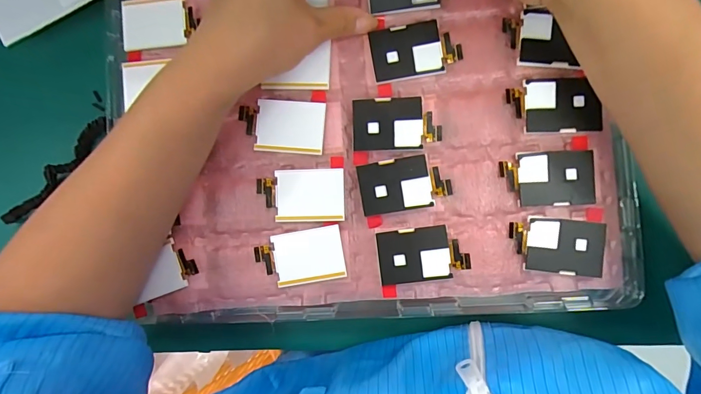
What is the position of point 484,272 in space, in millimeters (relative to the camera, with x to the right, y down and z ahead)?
(86, 48, 250)

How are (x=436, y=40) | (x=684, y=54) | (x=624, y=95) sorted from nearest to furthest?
(x=684, y=54) → (x=624, y=95) → (x=436, y=40)

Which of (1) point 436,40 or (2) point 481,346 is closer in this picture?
(2) point 481,346

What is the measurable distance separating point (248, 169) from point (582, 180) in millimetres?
216

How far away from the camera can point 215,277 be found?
266 millimetres

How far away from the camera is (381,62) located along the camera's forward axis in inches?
10.12

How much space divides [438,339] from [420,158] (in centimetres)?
11.6

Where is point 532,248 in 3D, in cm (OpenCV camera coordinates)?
(11.6, 3.3, 24.9)

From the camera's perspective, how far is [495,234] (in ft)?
0.82

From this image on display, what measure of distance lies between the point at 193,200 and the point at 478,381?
0.20m

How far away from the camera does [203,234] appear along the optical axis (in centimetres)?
26.5

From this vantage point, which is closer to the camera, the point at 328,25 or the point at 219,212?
the point at 328,25

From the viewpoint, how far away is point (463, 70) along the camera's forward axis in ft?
0.84

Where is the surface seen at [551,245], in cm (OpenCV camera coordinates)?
(12.7, 3.1, 24.8)

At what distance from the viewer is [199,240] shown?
0.868 ft

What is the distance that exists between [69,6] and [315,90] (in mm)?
206

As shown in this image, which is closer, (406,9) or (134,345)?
(134,345)

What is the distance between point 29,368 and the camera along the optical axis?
0.17 m

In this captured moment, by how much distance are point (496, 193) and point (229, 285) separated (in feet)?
0.62

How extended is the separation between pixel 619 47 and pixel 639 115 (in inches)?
1.61

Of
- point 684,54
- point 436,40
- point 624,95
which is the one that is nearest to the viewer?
point 684,54

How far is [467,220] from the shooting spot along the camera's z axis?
253mm

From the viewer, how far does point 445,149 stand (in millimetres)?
259
